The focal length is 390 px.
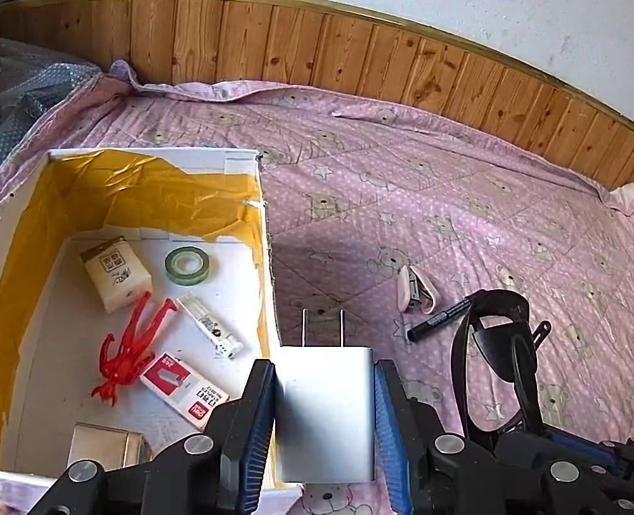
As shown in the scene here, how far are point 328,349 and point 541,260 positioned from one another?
1.846 ft

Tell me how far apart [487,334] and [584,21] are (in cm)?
82.0

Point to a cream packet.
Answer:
(114, 273)

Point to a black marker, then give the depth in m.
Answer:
(440, 319), 0.408 m

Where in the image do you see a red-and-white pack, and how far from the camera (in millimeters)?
(184, 393), 289 millimeters

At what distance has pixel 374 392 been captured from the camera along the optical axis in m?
0.113

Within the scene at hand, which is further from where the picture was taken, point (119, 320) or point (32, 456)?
point (119, 320)

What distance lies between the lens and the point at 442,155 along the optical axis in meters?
0.729

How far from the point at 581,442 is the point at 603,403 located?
34.9 cm

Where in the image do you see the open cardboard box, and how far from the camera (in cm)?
(6, 227), 25.0 cm

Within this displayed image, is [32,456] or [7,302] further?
[7,302]

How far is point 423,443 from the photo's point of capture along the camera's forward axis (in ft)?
0.256

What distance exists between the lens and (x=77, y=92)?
520mm

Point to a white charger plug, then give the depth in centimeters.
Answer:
(324, 414), 11.0 centimeters

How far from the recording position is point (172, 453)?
7.5cm

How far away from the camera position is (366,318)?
40.5 centimetres

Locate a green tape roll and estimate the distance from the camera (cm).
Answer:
(190,263), 40.1 cm

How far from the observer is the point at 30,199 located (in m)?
0.290

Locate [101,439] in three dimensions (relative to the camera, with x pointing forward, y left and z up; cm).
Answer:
(21.6, 14.9, -12.3)

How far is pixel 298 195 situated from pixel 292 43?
335mm

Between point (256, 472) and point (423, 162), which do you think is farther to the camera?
point (423, 162)

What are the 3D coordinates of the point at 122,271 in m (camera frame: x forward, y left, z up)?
(0.350, 0.192, -0.012)

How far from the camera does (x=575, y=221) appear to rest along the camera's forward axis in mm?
683
